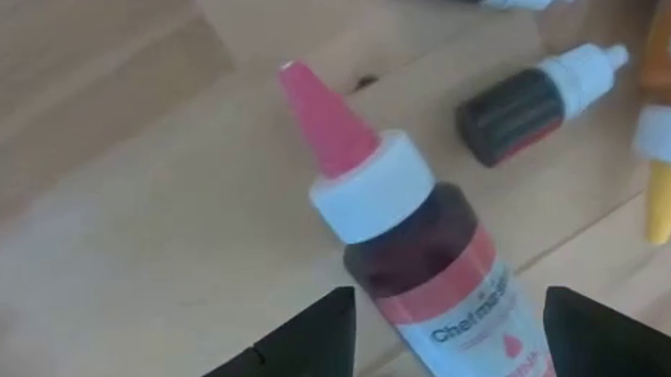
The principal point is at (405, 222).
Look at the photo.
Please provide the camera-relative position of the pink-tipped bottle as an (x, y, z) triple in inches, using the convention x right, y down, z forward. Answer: (0.2, 0.4, 4.2)
